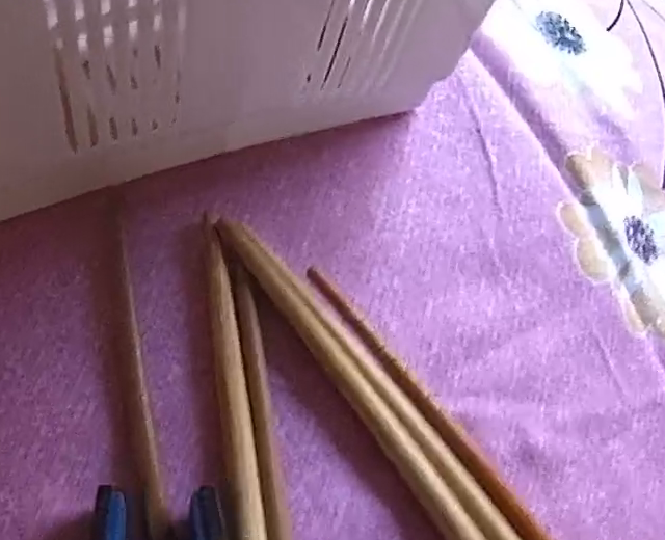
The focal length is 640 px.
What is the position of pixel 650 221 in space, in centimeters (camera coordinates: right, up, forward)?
(10.8, 1.9, 19.6)

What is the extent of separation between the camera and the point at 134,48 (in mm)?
106

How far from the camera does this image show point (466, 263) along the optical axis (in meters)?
0.166

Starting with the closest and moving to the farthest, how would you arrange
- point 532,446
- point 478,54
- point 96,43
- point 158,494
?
point 96,43
point 158,494
point 532,446
point 478,54

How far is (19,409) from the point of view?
12.0 cm

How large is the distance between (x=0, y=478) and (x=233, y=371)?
5.5cm

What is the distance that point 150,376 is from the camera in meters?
0.131

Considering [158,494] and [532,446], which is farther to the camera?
[532,446]

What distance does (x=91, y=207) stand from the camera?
144 mm

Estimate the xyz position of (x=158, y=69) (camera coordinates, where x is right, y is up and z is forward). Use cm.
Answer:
(-3.1, 3.9, 11.4)

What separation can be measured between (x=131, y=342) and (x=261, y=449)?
0.119 feet

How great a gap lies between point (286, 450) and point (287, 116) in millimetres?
78

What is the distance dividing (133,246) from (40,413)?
4.4cm

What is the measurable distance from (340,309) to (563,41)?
0.151m

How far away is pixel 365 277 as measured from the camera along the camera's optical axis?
0.155 m

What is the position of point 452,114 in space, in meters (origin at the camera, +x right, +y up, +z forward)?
(0.038, 0.046, 0.187)

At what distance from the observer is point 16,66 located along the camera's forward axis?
95 mm

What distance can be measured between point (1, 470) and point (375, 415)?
0.081 meters

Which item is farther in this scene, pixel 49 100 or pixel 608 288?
pixel 608 288

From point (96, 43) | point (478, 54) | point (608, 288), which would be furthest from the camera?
point (478, 54)

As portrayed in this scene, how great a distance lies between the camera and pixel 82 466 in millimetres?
119

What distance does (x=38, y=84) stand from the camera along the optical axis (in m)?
0.101
